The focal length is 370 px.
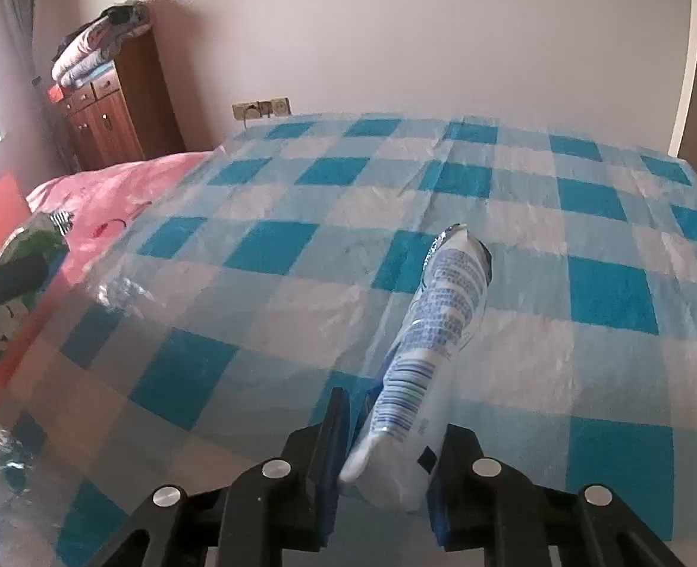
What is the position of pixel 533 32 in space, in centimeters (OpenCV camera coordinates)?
(60.4, -89.3, 93.3)

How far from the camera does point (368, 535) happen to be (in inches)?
4.55

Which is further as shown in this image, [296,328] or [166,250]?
[166,250]

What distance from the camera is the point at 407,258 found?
22.4 centimetres

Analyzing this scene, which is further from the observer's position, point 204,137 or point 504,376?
point 204,137

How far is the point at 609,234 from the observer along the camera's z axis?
0.211 metres

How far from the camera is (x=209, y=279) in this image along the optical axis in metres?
0.245

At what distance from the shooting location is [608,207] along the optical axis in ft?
0.766

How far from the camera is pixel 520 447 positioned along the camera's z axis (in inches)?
5.06

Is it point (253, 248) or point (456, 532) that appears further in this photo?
point (253, 248)

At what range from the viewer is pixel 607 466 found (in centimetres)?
11.0

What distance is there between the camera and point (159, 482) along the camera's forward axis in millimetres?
142

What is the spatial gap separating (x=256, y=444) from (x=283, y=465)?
0.087 meters

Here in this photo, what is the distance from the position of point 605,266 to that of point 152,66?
2.256 meters

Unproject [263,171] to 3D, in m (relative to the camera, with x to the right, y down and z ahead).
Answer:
(-0.089, -0.115, 0.359)

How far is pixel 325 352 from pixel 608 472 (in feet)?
0.479

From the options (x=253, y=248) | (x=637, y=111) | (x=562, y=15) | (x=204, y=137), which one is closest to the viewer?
(x=253, y=248)

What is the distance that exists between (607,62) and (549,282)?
50.77 inches

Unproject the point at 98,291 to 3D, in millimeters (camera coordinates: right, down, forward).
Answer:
(-221, 3, 267)

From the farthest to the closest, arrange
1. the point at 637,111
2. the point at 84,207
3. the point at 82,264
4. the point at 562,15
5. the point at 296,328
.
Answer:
the point at 637,111 → the point at 562,15 → the point at 84,207 → the point at 82,264 → the point at 296,328

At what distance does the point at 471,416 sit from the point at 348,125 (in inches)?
14.67

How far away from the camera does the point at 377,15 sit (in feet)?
3.694

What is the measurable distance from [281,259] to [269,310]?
0.151ft
